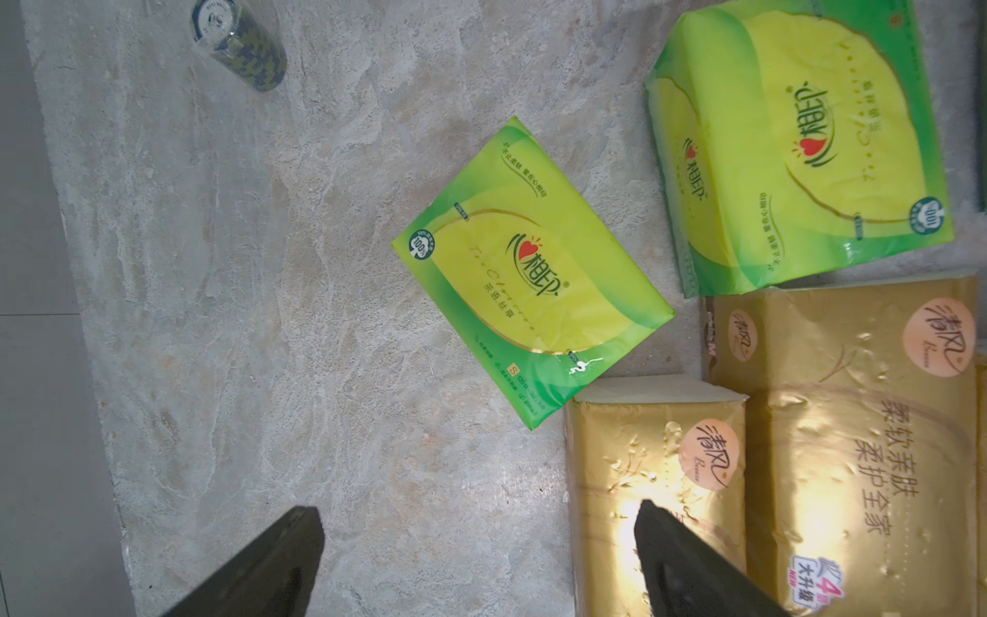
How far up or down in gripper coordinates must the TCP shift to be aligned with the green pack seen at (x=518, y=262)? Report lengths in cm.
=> 3.3 centimetres up.
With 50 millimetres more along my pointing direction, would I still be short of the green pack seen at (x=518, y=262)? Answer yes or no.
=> Yes.
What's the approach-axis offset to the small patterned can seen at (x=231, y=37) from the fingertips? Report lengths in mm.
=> 219 millimetres.
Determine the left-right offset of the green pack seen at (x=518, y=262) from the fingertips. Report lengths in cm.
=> 1.9 centimetres to the right.
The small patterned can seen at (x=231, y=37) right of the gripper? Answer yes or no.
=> No.
